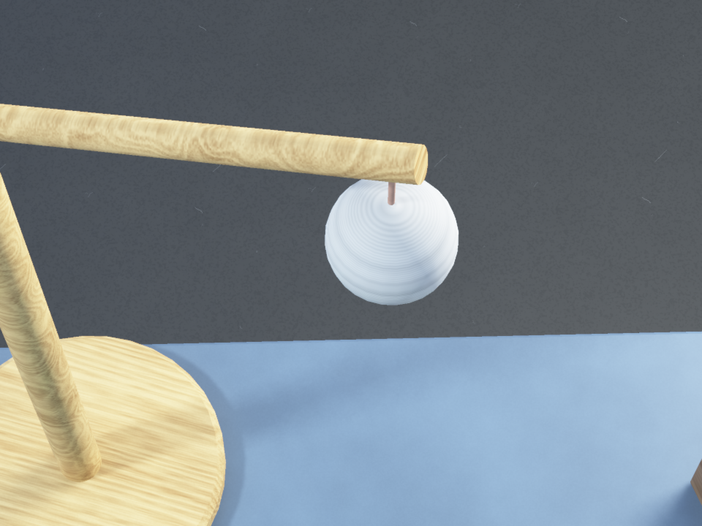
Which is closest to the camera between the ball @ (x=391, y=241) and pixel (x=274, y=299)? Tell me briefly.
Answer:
Looks like the ball @ (x=391, y=241).
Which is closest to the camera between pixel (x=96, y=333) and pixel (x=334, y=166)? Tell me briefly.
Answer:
Looks like pixel (x=334, y=166).
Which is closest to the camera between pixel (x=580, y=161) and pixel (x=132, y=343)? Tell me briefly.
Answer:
Looks like pixel (x=132, y=343).
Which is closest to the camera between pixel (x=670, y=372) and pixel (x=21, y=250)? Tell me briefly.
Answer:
Looks like pixel (x=21, y=250).
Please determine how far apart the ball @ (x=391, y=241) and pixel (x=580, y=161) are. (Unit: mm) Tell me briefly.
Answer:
It comes to 1353 mm.
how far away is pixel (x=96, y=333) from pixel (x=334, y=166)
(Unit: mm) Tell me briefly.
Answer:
approx 1274 mm
